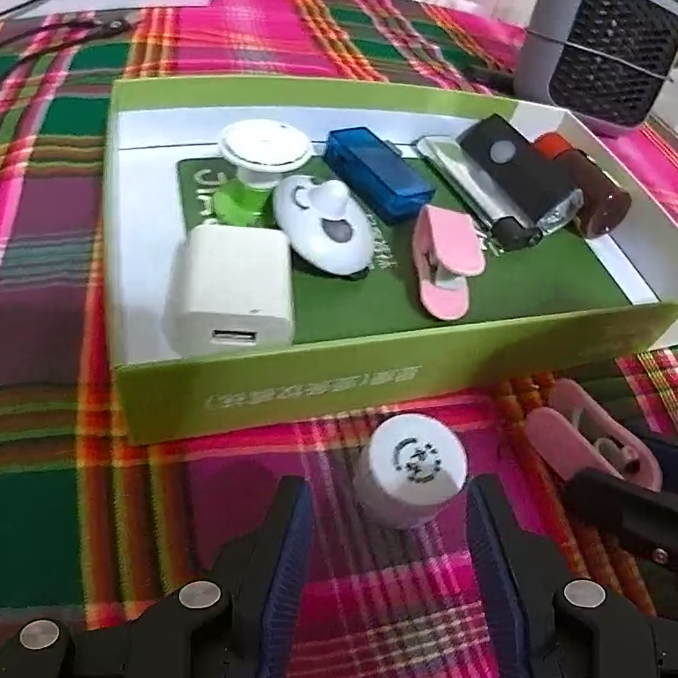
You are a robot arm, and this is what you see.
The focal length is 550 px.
After flipping this image so left swaps with right, is the white charger on the right or left?
(A) right
(B) left
(A) right

If the camera were pointing due south, would the white charger be west or east of the brown bottle at (598,188)?
(A) west
(B) east
(B) east

If the white charger gets picked up only if it is not closer to the camera than the brown bottle at (598,188), does the white charger get picked up?
(A) no
(B) yes
(A) no

To tow the small white cylinder at (409,470) farther from the grey fan heater, which way should the robot drag it, right or left?
(A) right
(B) left
(B) left

In the camera image, which way does the gripper travel when it goes straight from the pink clip over to the brown bottle at (598,188): right or left?
(A) right
(B) left
(A) right

If the left and right halves of the photo were swapped, would the pink clip end up in the left half?
(A) no
(B) yes
(B) yes

